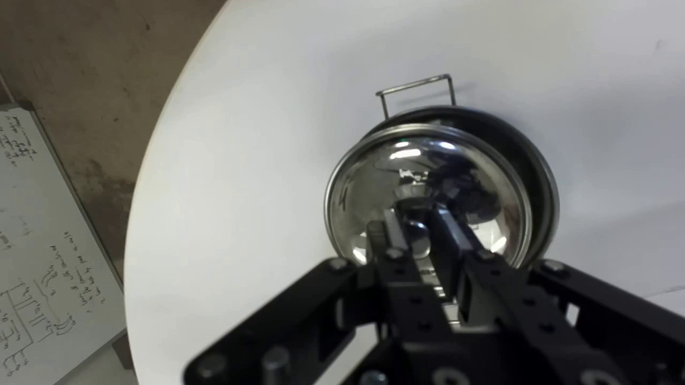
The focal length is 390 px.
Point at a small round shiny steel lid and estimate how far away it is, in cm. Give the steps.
Location: (421, 159)
Opposite edges: (326, 192), (527, 196)
Apparent span = √((527 − 326)² + (196 − 192)²) = 201 px
Real span ≈ 9.3 cm
Distance from the camera = focal length × real span / apparent span = 390 × 9.3 / 201 = 18.0 cm
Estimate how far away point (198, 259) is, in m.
0.31
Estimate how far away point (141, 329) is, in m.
0.37
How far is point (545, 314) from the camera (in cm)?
9.4
